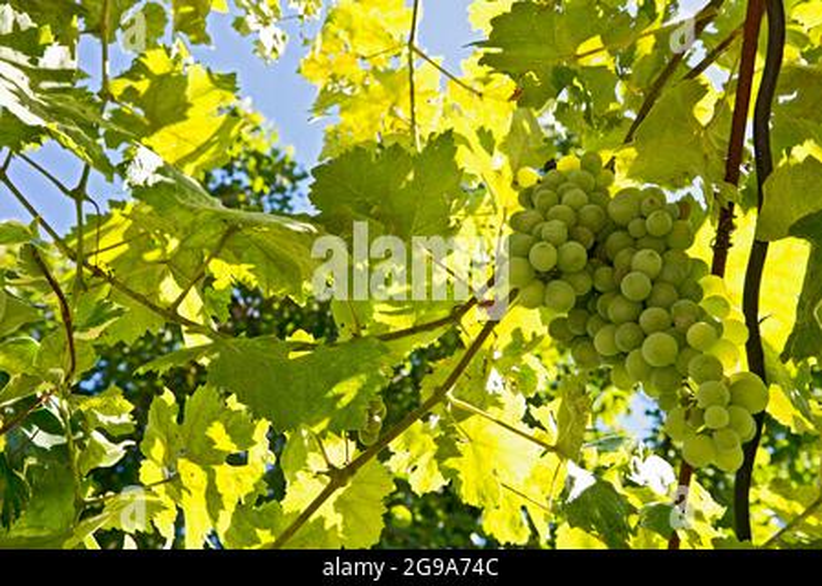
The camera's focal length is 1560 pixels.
[INFO] pixel 652,253 ↔ the grape bunch near 638,303 distance: 2.6 cm.
[INFO] pixel 669,347 ↔ pixel 535,231 distance: 10.3 cm.
[INFO] pixel 251,244 vs pixel 535,231 nearer camera: Pixel 535,231.
[INFO] the grape bunch near 638,303 z-depth: 78.9 cm.
[INFO] pixel 669,347 depth estimate: 75.9 cm.
